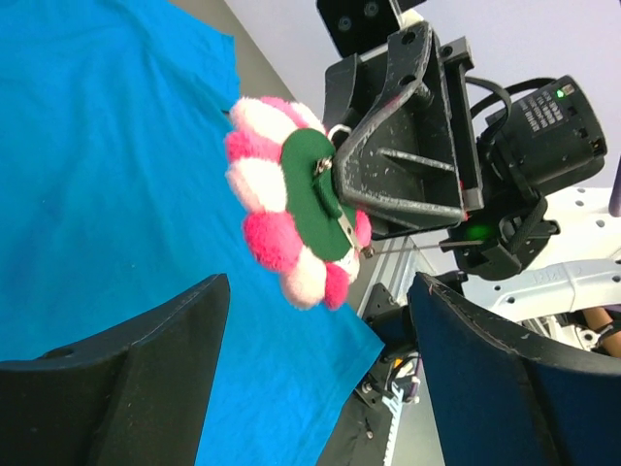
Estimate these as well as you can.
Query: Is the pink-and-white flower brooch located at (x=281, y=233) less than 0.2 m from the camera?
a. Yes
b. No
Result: a
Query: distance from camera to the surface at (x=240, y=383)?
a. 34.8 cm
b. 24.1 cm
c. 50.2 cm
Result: a
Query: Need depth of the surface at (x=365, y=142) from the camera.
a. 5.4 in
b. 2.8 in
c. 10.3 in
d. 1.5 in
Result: a
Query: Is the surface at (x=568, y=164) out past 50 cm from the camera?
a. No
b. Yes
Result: a
